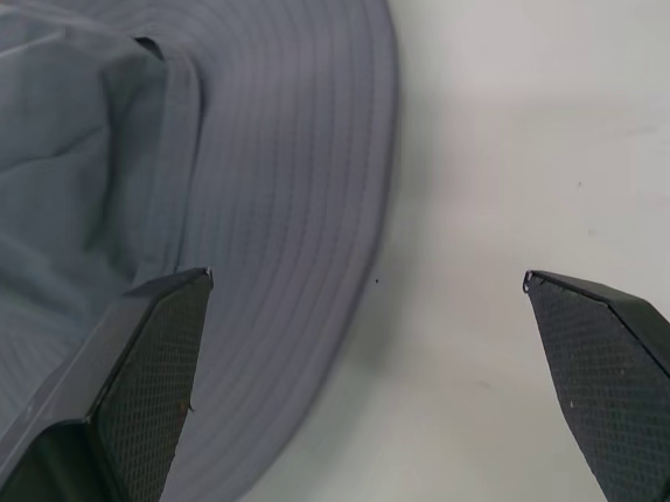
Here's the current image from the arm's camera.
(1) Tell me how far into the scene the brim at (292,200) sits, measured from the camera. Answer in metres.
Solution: About 0.174 metres from the camera.
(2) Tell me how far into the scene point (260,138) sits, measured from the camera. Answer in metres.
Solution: About 0.181 metres from the camera.
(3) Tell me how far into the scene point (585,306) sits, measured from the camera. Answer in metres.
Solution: About 0.082 metres from the camera.
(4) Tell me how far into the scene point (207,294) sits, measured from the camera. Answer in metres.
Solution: About 0.098 metres from the camera.
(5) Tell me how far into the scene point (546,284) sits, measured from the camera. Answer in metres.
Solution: About 0.096 metres from the camera.
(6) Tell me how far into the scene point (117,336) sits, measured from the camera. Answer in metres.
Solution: About 0.065 metres from the camera.
